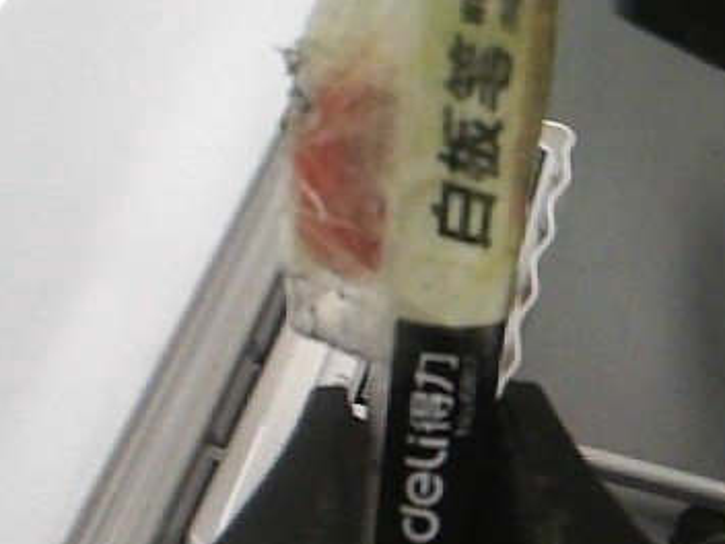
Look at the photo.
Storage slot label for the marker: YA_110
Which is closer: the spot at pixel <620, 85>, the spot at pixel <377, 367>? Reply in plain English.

Checking the spot at pixel <620, 85> against the spot at pixel <377, 367>, the one with less depth is the spot at pixel <377, 367>.

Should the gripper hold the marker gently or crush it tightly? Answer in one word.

Gently

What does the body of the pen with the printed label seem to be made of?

Most likely plastic

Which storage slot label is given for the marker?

The marker should go in the slot labelled YA_110.

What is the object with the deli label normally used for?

It is normally used for writing or drawing on a whiteboard.

